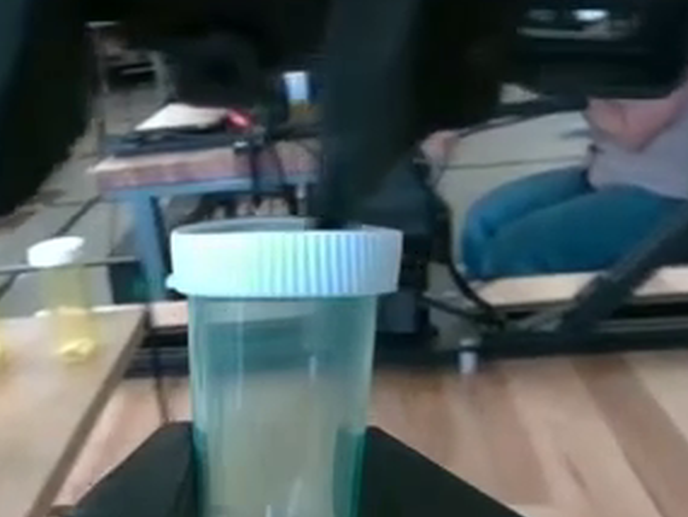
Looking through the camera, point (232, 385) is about 88 millimetres away.
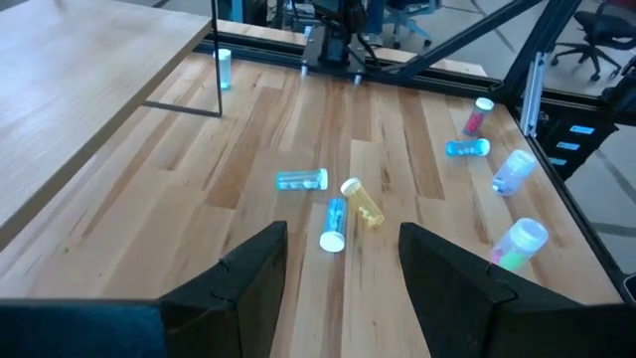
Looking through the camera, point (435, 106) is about 612 millimetres away.
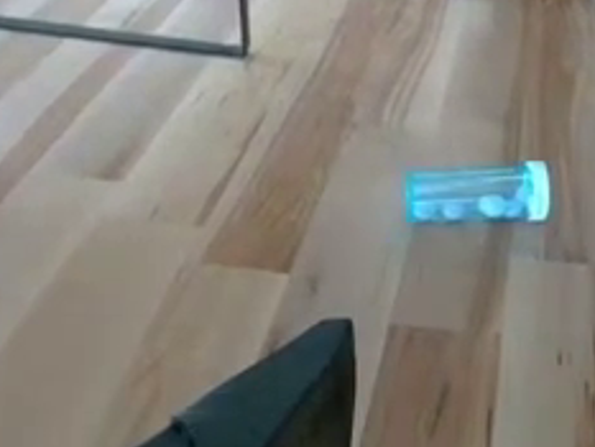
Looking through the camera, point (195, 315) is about 329 millimetres away.
